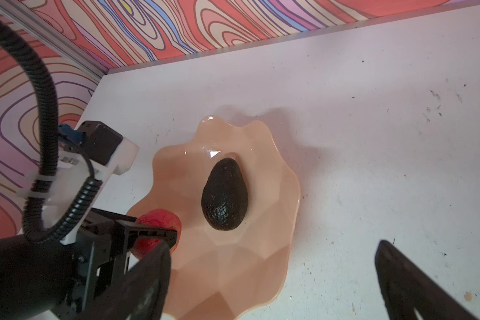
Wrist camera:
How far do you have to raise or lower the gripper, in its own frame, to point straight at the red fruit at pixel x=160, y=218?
down by 4.7 inches
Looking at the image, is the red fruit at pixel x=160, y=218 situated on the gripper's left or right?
left
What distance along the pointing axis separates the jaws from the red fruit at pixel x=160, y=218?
5.0 inches
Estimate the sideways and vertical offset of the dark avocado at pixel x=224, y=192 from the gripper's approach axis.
left by 2.3 inches; down by 4.4 inches
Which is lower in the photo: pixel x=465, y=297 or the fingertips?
pixel x=465, y=297
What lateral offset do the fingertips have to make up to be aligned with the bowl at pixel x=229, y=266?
left by 2.1 inches
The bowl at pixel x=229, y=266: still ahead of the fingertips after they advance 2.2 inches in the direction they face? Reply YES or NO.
YES
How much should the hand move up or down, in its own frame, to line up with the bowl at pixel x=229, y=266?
down by 7.7 inches
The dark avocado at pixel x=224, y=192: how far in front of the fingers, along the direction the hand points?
6.3 inches
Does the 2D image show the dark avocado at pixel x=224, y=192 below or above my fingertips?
above
